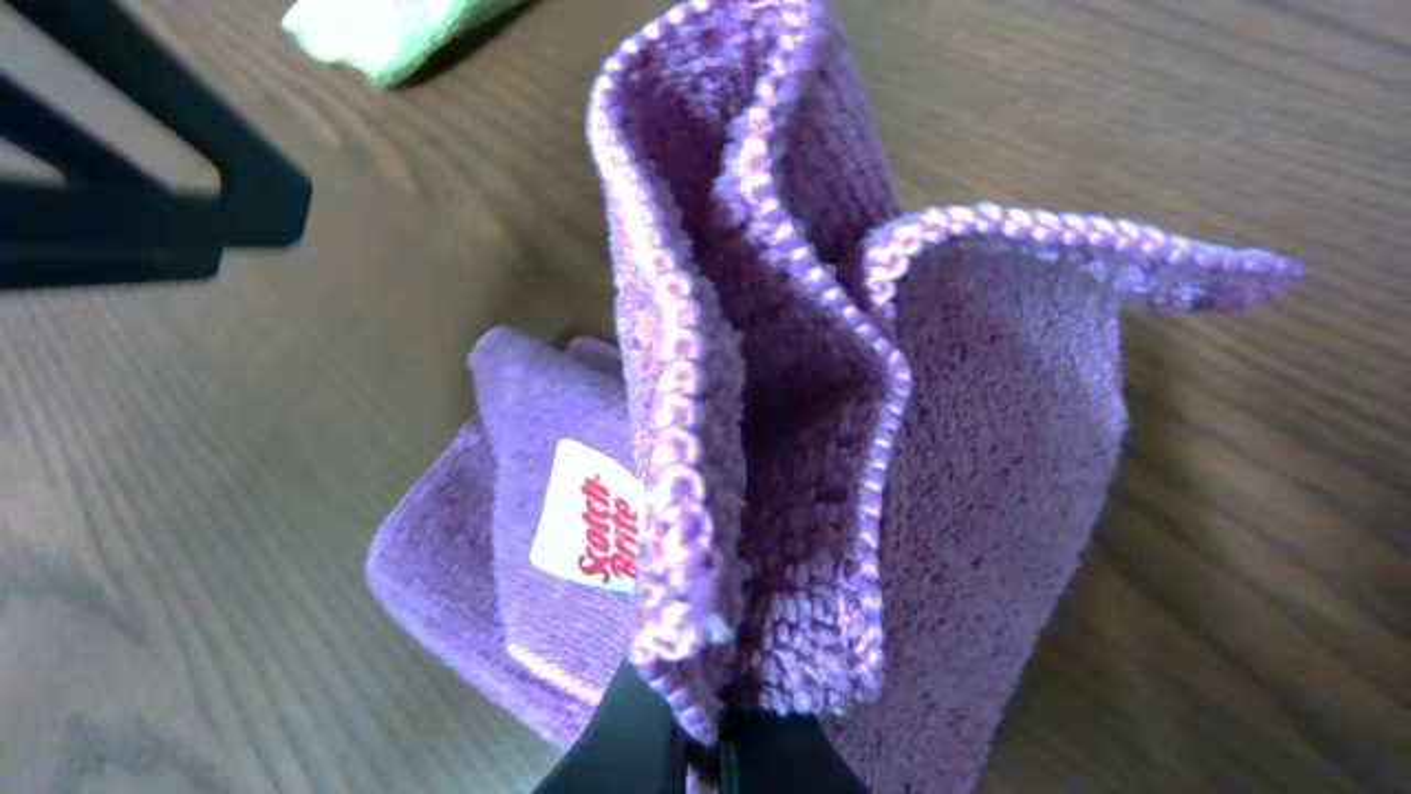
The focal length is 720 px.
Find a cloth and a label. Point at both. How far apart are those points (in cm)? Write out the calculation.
Cloth: at (380, 36), depth ≈ 32.0 cm
Label: at (596, 497), depth ≈ 16.7 cm
Offset across the image ≈ 22.1 cm
Depth offset = 32.0 − 16.7 = 15.3 cm
Total distance = √(offset across the image² + depth offset²) = √(22.1² + 15.3²) = 26.9 cm
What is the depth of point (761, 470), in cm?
8.9
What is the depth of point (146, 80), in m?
0.112
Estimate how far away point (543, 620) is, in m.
0.169
